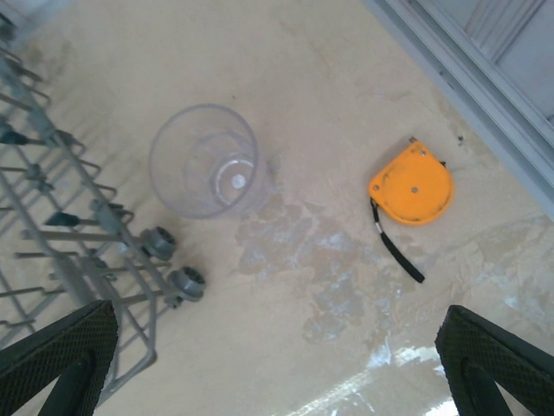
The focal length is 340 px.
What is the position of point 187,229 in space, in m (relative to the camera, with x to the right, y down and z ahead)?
(-0.086, 0.023, 0.333)

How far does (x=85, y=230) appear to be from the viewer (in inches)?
14.04

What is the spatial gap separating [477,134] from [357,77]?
11.6cm

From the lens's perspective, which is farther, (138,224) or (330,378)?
(138,224)

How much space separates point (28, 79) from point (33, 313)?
0.27 meters

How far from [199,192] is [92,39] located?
237mm

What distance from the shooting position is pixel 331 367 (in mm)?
289

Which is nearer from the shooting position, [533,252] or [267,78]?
[533,252]

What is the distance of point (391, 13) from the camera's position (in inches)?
13.03

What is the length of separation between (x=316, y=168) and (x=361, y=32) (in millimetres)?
138

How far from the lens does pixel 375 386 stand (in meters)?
0.28

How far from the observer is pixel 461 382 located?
8.5 centimetres

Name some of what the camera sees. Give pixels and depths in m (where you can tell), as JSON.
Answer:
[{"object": "clear cup", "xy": [205, 161]}, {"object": "rack", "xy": [77, 225]}, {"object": "orange tape measure", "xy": [412, 183], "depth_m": 0.274}]

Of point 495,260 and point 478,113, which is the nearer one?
point 495,260

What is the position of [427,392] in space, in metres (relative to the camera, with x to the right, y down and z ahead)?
(0.122, 0.149, 0.271)

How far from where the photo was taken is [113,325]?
95mm

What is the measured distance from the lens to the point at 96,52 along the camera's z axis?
38.6 centimetres

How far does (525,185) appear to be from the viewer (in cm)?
28.1
